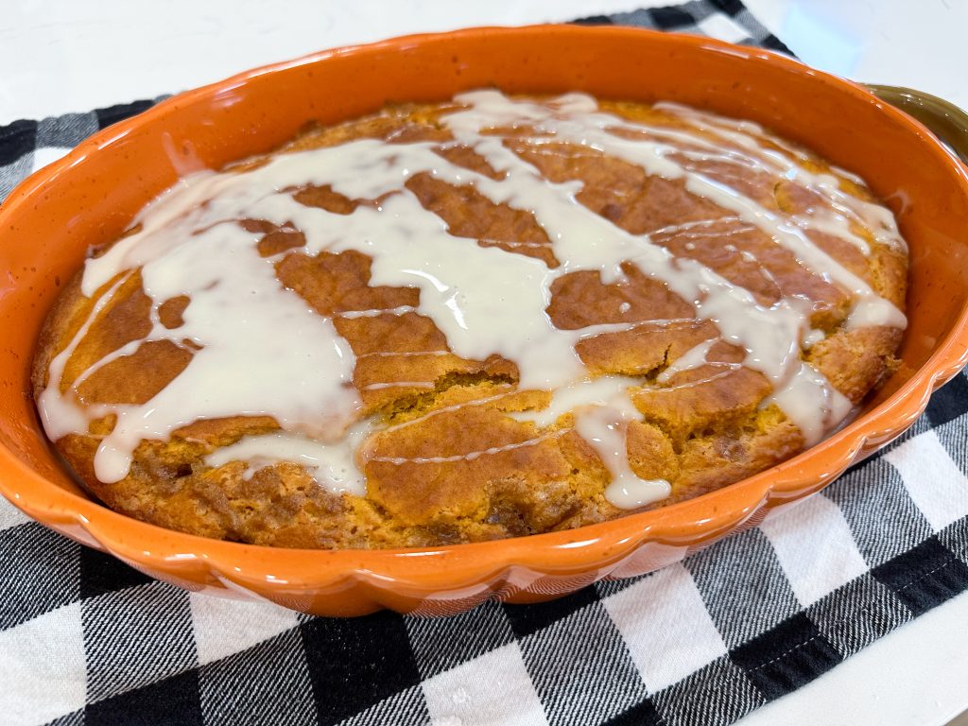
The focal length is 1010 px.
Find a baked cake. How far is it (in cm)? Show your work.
Position in the image: (475, 327)
Edge pixels: (34, 381), (901, 267)
Size in the image = sqrt((901 - 34)**2 + (381 - 267)**2) = 874 px
True size ~ 25.0 cm
Distance = focal length * true size / size in the image = 1010 * 25.0 / 874 = 28.9 cm
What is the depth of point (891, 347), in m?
0.30
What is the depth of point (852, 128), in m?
0.33
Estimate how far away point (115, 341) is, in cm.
28.7
